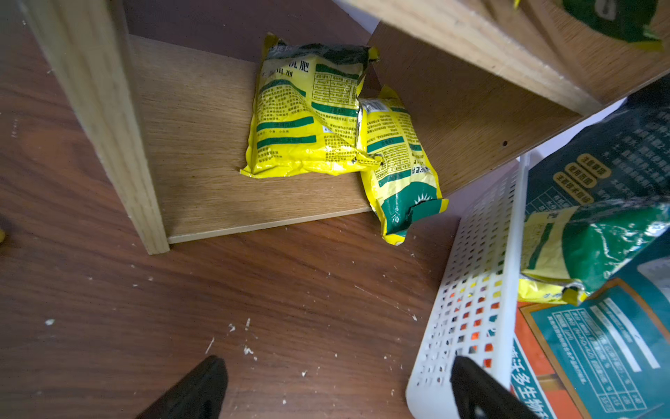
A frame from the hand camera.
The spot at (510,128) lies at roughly 0.24 meters from the camera.
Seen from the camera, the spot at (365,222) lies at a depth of 0.26 meters.
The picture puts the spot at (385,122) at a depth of 0.23 meters.
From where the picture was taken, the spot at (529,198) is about 0.26 meters away.
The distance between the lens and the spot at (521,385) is 0.21 meters.
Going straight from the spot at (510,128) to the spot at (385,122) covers 0.13 meters.
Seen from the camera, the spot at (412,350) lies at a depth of 0.23 meters.
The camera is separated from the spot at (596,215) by 0.19 meters.
